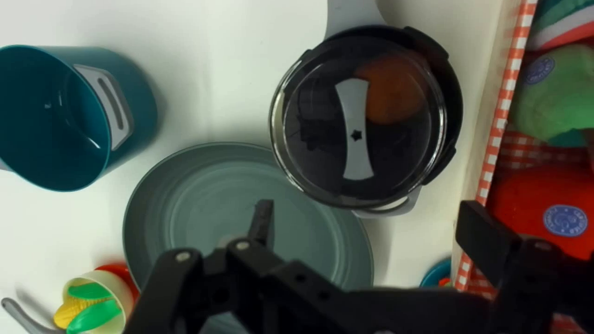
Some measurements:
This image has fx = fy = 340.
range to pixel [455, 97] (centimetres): 20.9
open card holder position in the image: No open card holder visible
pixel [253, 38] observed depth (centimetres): 29.3
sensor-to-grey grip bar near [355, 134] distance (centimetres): 21.6
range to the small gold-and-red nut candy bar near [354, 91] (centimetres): Small gold-and-red nut candy bar not found
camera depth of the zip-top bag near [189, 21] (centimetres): No zip-top bag in view
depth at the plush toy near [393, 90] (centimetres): 21.0
